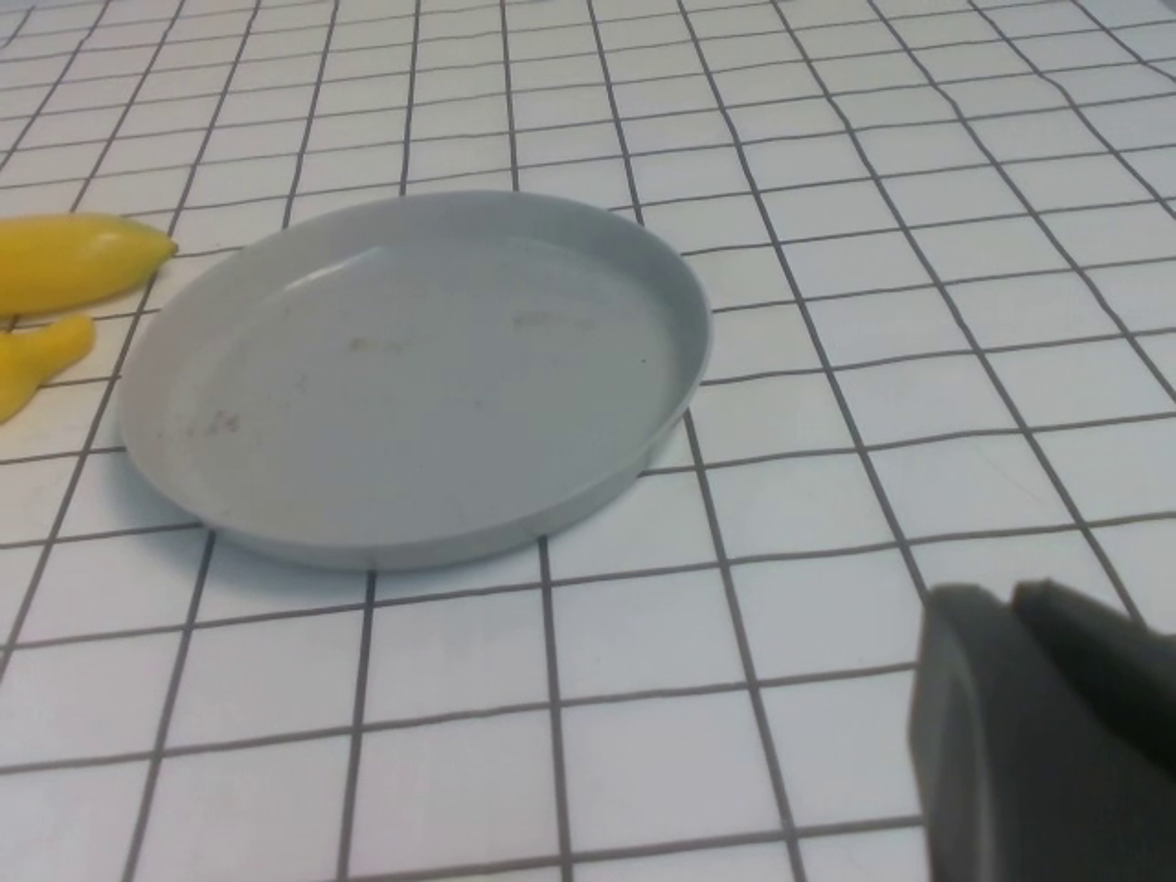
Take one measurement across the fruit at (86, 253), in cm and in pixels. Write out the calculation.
Physical span ≈ 3.3 cm
Edge pixels: (85, 213), (89, 301)
Span in the image = √((89 − 85)² + (301 − 213)²) = 88 px
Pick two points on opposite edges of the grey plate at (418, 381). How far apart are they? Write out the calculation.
Physical span ≈ 18.3 cm
Edge pixels: (121, 421), (707, 343)
Span in the image = √((707 − 121)² + (421 − 343)²) = 591 px
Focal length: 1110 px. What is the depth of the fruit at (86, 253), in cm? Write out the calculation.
Depth = focal length × physical span ÷ span in the image = 1110 × 3.3 ÷ 88 = 41.6 cm
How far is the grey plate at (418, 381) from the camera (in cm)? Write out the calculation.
Depth = focal length × physical span ÷ span in the image = 1110 × 18.3 ÷ 591 = 34.4 cm
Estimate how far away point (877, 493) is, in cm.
31.8
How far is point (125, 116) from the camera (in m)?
0.564
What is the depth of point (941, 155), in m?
0.466
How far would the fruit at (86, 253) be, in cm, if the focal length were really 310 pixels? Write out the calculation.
Depth = focal length × physical span ÷ span in the image = 310 × 3.3 ÷ 88 = 11.6 cm
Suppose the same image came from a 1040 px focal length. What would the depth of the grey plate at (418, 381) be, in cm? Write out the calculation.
Depth = focal length × physical span ÷ span in the image = 1040 × 18.3 ÷ 591 = 32.2 cm
